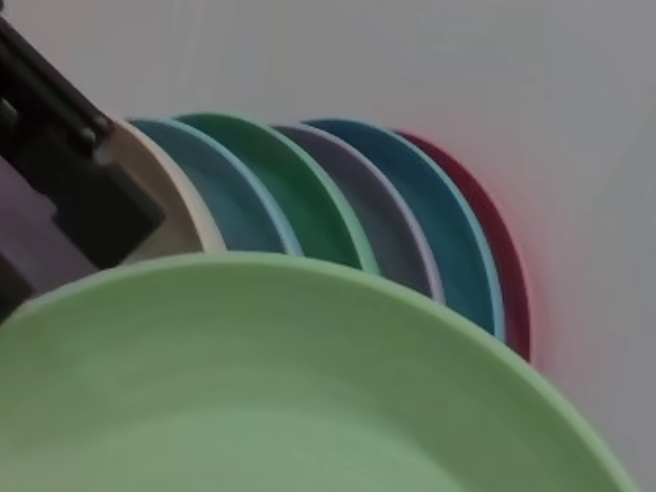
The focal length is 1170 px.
(1) Find a plate and give the pixel. If something is missing from the image, reply 'None'.
Solution: (244,473)
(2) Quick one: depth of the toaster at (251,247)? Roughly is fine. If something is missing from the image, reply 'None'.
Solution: None
(3) Is the separation between the spot at pixel (12,133) and the camera under 20 cm?
Solution: Nope.
